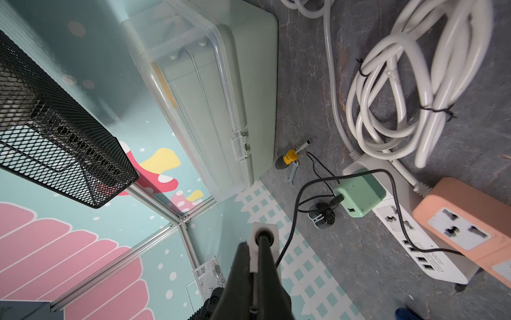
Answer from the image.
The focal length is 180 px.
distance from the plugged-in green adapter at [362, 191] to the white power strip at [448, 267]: 11.4 cm
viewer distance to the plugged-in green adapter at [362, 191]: 21.8 cm
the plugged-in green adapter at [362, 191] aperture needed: 5.1 cm
